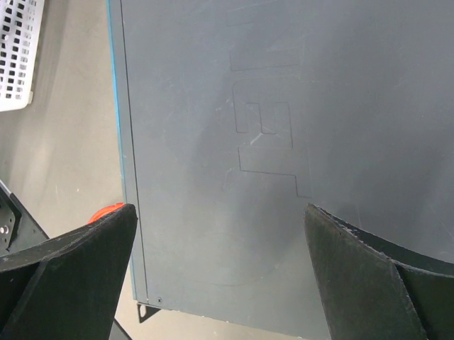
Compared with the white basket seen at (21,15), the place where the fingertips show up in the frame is lower.
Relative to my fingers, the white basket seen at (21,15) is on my left.
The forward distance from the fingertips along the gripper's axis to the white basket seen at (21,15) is 0.298 meters.
